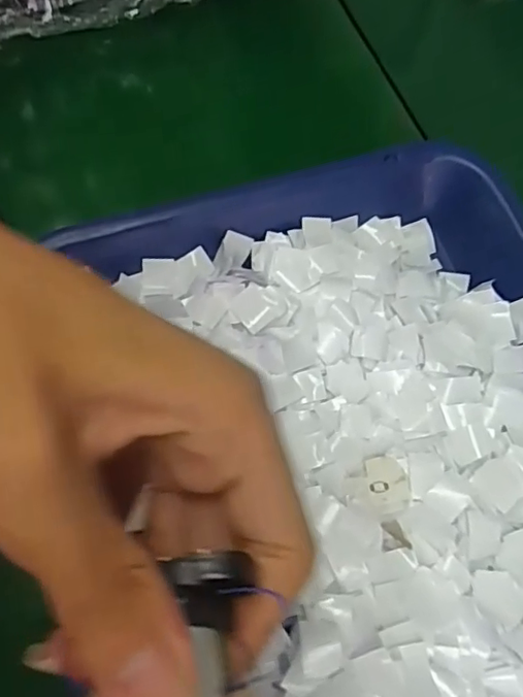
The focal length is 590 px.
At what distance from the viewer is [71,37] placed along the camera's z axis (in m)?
0.361

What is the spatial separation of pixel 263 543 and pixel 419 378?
159mm

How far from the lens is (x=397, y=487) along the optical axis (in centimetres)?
25.8

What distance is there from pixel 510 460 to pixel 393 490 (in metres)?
0.056

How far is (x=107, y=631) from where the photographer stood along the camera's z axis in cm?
11.2

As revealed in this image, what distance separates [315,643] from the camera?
22.7cm

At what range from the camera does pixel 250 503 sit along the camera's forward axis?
0.453 feet

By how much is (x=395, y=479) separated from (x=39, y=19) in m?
0.332

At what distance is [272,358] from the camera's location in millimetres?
273

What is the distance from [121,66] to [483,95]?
2.697 ft

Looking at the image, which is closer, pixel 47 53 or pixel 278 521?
pixel 278 521

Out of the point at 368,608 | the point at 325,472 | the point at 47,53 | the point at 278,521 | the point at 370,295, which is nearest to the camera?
the point at 278,521

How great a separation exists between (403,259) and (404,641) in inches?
7.01

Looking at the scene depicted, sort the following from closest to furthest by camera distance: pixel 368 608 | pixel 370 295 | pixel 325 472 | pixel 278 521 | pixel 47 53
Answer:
pixel 278 521
pixel 368 608
pixel 325 472
pixel 370 295
pixel 47 53

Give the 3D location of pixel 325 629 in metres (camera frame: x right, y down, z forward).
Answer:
(0.024, 0.107, 0.228)

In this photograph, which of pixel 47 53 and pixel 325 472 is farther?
pixel 47 53

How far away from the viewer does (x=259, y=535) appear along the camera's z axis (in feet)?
0.458

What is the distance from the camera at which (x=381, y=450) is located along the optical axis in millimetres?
262

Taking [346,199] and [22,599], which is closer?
[346,199]

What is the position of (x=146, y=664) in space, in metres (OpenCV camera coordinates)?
(-0.021, 0.059, 0.111)

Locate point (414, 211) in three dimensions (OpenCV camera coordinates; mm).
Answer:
(81, -73, 317)

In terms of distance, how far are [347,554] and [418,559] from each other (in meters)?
0.029

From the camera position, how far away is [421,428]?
0.890 ft
